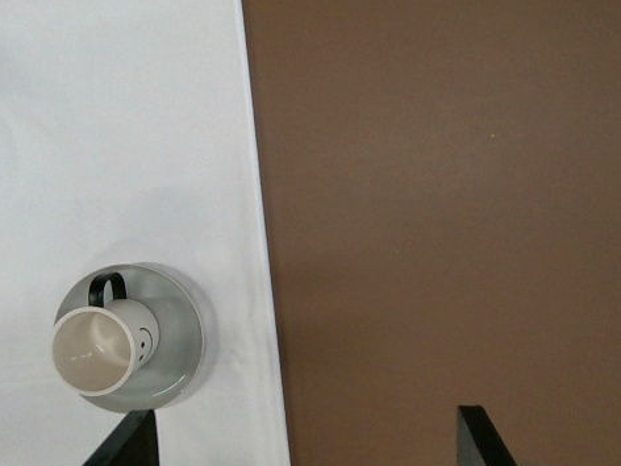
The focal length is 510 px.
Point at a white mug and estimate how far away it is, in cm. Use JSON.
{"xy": [103, 341], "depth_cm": 60.4}
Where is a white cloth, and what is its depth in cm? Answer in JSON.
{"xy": [94, 98], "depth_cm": 61.1}
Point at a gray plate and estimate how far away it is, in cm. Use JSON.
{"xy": [163, 377], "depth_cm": 62.5}
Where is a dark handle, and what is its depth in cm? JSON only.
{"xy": [99, 282], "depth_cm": 58.0}
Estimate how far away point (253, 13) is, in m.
0.60
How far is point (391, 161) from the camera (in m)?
0.61
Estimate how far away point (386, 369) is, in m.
0.62
